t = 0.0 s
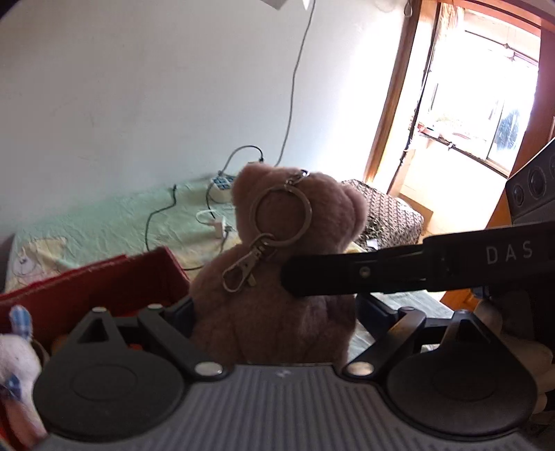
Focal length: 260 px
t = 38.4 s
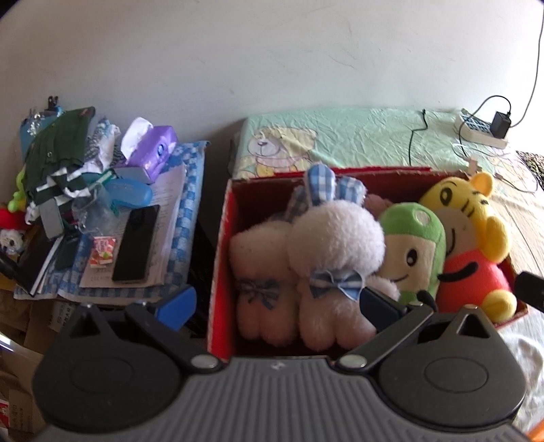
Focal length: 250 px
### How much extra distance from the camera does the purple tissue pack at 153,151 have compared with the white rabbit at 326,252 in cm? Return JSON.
{"estimate_cm": 31.7}

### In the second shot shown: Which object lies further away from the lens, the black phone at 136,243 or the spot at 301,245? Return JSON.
{"estimate": "black phone at 136,243"}

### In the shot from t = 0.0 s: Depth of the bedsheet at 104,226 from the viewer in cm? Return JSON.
{"estimate_cm": 48.1}

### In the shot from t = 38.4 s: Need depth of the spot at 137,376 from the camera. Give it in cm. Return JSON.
{"estimate_cm": 4.8}

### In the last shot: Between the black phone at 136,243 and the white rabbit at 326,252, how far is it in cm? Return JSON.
{"estimate_cm": 36.6}

